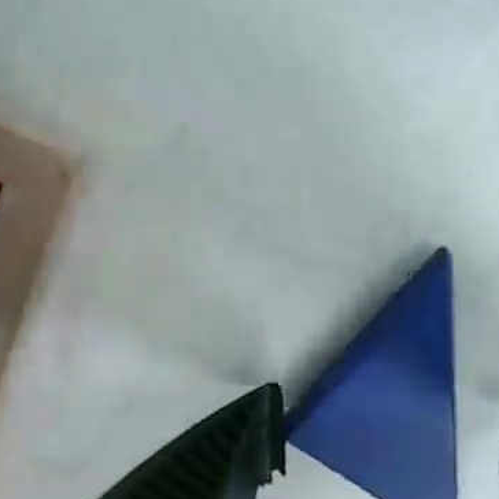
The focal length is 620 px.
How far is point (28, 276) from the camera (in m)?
0.11
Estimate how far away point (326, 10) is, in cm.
9.4
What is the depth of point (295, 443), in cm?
11.9
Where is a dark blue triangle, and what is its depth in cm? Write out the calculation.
Location: (377, 416)
Edge pixels: (303, 399), (452, 396)
Apparent size = √((452 - 303)² + (399 - 396)²) = 149 px
Real size ≈ 2.8 cm
Distance = focal length · real size / apparent size = 620 · 2.8 / 149 = 11.7 cm
